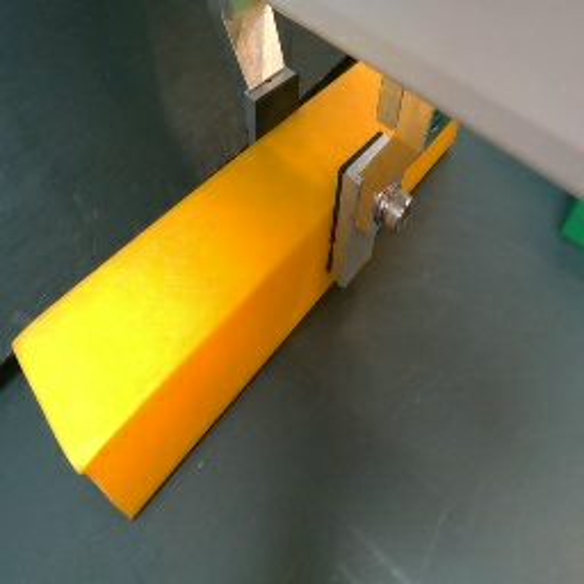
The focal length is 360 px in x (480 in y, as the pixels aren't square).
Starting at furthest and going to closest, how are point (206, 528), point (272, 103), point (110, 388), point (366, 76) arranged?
point (366, 76) → point (272, 103) → point (206, 528) → point (110, 388)

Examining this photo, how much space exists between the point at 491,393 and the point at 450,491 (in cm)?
3.3

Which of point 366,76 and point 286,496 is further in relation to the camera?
point 366,76

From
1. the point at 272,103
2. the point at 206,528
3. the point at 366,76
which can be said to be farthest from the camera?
the point at 366,76

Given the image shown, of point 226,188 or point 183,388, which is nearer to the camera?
point 183,388

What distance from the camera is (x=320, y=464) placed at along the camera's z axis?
11.7 cm

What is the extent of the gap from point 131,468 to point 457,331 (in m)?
0.120

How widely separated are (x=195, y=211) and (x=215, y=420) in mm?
55

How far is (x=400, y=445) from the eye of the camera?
11.9cm

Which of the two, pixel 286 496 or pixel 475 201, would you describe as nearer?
pixel 286 496

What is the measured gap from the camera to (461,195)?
0.178 m

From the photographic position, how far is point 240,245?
10.8 cm

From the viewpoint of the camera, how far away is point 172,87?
0.549ft

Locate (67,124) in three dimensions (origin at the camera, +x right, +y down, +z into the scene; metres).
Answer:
(-0.087, -0.051, 0.142)

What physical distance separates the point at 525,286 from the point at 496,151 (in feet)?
0.241

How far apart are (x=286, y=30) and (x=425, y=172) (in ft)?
0.327

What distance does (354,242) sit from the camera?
0.120m

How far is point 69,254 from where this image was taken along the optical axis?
142 mm

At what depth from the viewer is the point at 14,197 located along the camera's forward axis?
0.132 m

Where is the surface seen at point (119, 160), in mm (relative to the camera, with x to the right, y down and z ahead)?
(-71, -43, 153)

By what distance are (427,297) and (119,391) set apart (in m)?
0.118

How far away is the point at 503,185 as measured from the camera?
0.591 feet

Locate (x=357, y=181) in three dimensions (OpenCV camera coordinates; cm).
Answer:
(2.1, -2.5, 10.4)
